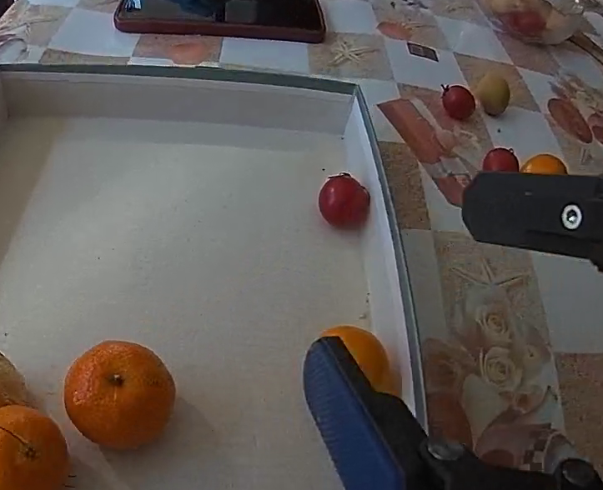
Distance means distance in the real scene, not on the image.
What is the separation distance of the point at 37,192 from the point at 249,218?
10.8 cm

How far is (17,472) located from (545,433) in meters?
0.213

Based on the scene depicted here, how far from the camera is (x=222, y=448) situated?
0.579 feet

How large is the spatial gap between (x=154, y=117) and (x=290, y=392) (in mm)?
174

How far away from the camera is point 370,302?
8.99 inches

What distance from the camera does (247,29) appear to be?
1.162 ft

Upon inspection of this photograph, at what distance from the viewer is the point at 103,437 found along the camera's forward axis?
0.151 m

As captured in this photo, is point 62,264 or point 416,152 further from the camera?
point 416,152

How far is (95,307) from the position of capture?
0.200 meters

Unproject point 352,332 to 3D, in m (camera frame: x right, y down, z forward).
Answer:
(0.019, 0.032, 0.185)

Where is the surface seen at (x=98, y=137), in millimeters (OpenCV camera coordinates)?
(-110, -60, 262)

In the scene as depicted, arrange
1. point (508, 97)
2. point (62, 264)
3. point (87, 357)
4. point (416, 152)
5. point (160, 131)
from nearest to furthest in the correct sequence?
1. point (87, 357)
2. point (62, 264)
3. point (160, 131)
4. point (416, 152)
5. point (508, 97)

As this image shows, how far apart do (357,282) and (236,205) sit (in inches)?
2.77

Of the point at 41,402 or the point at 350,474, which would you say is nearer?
the point at 350,474

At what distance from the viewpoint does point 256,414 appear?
18.7cm

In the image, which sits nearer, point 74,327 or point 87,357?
point 87,357

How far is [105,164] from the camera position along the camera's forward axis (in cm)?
25.2

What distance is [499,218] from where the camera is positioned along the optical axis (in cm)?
12.4

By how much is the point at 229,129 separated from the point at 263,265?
9.5cm

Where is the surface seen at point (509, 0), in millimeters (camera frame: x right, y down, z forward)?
(208, -212, 411)

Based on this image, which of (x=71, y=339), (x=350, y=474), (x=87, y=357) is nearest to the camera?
(x=350, y=474)

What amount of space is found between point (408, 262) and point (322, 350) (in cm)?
14.9

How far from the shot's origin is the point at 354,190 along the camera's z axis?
0.244 meters
